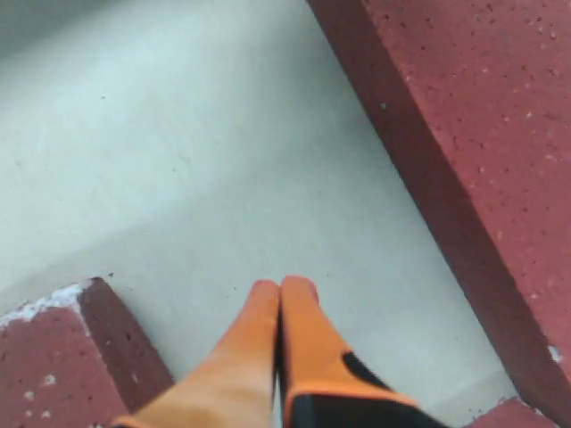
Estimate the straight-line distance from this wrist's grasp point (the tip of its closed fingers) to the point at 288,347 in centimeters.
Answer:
3.3

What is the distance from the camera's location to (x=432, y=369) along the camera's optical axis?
184mm

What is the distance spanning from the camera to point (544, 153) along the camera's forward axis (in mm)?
145

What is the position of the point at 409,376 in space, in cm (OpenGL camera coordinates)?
(5.2, -7.5, -18.4)

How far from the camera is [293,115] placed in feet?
0.632

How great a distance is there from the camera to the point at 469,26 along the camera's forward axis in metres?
0.149

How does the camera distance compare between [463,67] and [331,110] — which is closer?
[463,67]

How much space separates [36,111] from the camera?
0.620 feet

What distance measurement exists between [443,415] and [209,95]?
0.546 ft

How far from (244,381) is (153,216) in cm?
12.8

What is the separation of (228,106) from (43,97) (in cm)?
7.9

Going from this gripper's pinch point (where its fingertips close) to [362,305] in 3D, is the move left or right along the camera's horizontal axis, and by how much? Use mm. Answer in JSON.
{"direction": "right", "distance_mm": 33}

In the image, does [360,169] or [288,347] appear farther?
[360,169]

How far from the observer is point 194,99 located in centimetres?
19.2

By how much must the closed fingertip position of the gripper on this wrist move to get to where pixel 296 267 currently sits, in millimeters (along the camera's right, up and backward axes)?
(5, 2, -66)

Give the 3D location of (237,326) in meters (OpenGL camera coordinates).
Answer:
(-0.010, -0.026, -0.089)

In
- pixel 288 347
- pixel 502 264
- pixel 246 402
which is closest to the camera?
pixel 246 402

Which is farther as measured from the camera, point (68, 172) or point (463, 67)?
point (68, 172)

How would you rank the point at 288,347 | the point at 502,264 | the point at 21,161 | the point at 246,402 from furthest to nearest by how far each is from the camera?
the point at 21,161
the point at 502,264
the point at 288,347
the point at 246,402

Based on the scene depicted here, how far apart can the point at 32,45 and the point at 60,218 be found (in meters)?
0.076

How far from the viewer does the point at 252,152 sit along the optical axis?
191 millimetres

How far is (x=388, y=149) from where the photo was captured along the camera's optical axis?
188 mm

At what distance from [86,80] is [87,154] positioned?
32 mm

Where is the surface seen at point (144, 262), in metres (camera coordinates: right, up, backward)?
(-0.059, -0.028, -0.185)

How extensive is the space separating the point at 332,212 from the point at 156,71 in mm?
98

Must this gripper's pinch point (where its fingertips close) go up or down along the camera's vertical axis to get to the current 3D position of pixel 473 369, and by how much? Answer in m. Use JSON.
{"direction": "down", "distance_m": 0.041}

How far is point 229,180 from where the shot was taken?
0.620 feet
